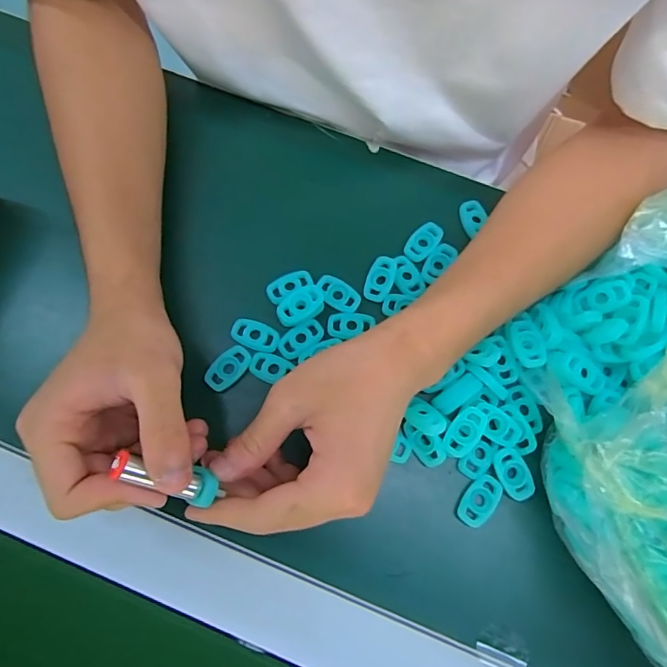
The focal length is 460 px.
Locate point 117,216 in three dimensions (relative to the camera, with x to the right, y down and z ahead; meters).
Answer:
(-0.128, -0.069, 0.275)

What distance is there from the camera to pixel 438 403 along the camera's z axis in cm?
29.4

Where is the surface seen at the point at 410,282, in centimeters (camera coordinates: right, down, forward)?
(5.4, -3.6, 32.4)

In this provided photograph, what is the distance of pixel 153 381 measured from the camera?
22.4 centimetres

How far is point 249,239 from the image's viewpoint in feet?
1.14

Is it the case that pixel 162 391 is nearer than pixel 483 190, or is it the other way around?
pixel 162 391

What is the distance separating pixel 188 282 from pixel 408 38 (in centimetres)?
20.7

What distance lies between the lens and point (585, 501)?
9.71 inches

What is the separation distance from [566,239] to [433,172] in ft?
0.38

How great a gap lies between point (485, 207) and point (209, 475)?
26.0 cm

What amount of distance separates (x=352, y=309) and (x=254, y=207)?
112mm

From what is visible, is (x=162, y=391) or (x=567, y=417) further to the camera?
(x=567, y=417)

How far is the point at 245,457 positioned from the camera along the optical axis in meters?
0.24

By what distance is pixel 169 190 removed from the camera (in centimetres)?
32.5

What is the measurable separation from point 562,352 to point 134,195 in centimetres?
28.6

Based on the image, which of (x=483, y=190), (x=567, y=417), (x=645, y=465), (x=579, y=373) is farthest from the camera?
(x=483, y=190)

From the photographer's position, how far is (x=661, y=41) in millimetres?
234

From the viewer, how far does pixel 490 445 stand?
294mm

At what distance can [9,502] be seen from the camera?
39.3cm

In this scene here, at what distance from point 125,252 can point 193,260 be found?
0.06 meters

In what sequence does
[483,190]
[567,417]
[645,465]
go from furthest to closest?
[483,190]
[567,417]
[645,465]

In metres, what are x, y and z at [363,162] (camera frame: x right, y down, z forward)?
(0.023, -0.133, 0.361)
